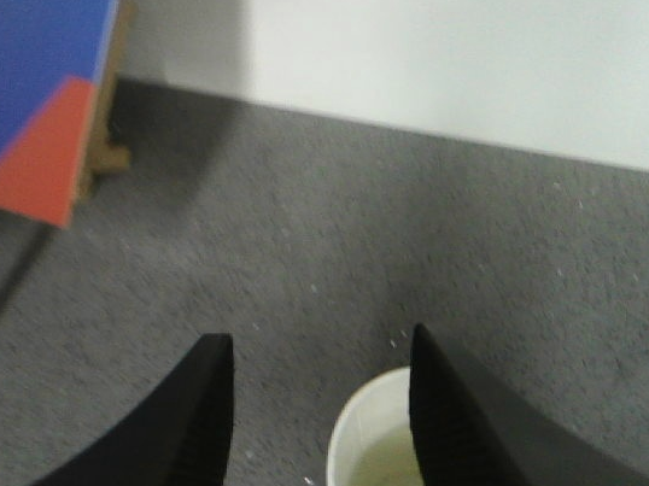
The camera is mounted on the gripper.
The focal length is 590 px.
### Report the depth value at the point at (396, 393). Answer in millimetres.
around 263 mm

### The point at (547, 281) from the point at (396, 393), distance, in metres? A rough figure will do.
around 0.22 m

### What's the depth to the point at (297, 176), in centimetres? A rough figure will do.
around 50 cm

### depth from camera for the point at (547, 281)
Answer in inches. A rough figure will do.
around 17 in

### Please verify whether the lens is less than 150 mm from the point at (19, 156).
no

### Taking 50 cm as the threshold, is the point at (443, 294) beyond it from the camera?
no

